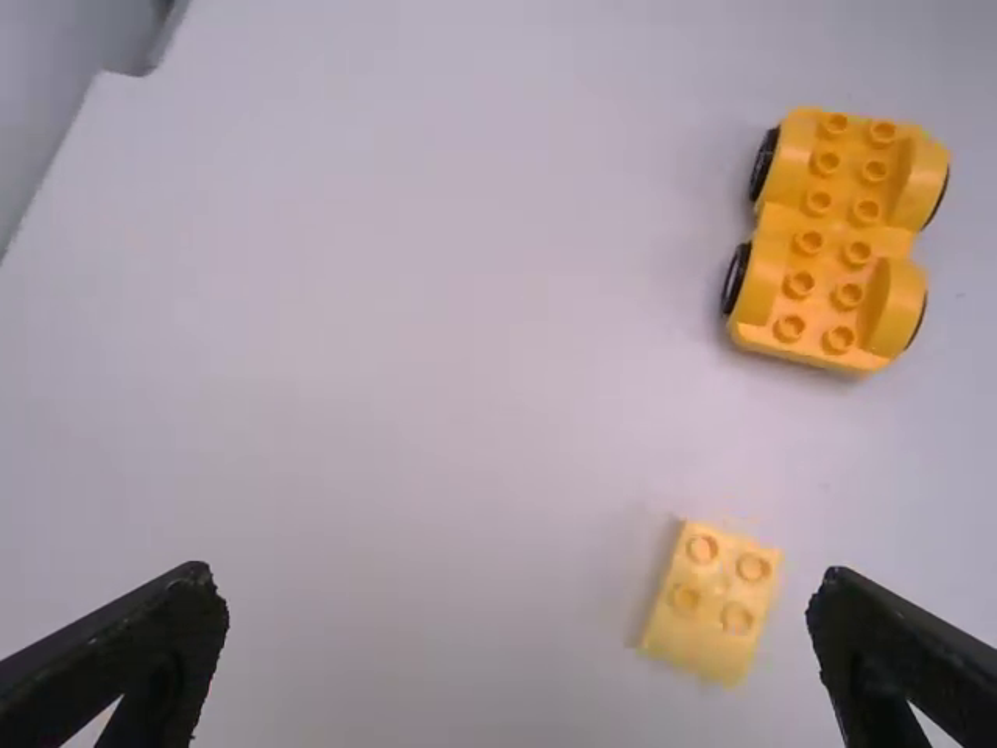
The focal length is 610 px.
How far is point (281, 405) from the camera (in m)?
0.245
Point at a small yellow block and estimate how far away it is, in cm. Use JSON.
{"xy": [718, 585], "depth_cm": 19.0}
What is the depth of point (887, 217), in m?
0.211
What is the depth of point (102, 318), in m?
0.266
